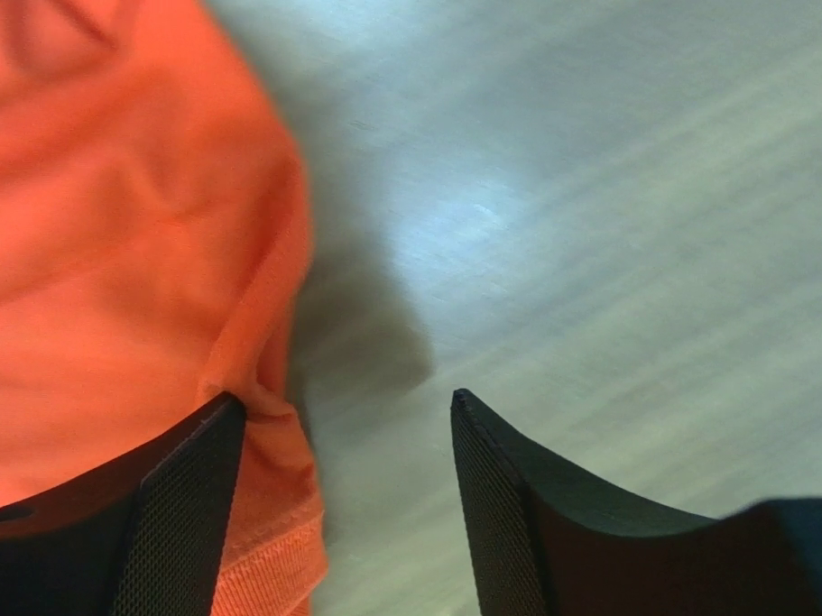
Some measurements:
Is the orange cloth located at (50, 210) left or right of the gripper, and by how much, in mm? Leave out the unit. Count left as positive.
64
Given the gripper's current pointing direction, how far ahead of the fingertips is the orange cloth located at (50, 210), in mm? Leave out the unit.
21
